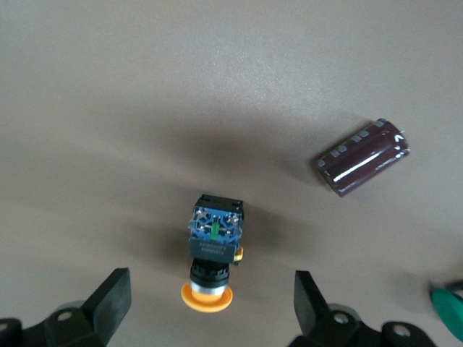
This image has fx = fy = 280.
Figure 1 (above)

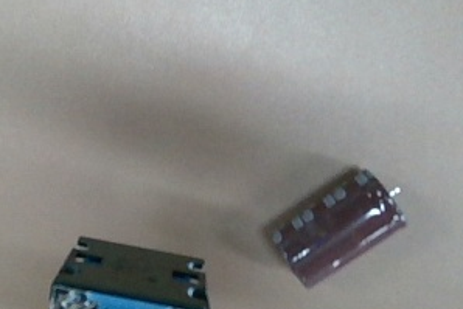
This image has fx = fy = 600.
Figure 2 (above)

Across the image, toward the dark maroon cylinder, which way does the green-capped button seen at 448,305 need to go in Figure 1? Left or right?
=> Left.
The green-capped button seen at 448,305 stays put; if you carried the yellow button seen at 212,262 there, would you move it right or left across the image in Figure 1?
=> Right.
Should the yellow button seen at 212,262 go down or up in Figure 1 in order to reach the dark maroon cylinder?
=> Up.
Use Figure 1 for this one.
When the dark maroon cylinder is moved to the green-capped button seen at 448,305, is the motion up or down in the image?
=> Down.
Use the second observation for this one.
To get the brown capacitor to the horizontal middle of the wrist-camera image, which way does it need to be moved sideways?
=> Left.
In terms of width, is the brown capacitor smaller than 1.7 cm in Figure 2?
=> No.
